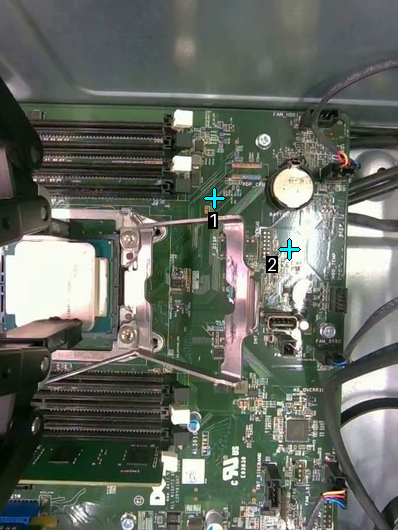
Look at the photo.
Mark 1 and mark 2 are 4.6 cm apart.
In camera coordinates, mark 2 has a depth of 16.8 cm.
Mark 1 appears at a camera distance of 16.7 cm.
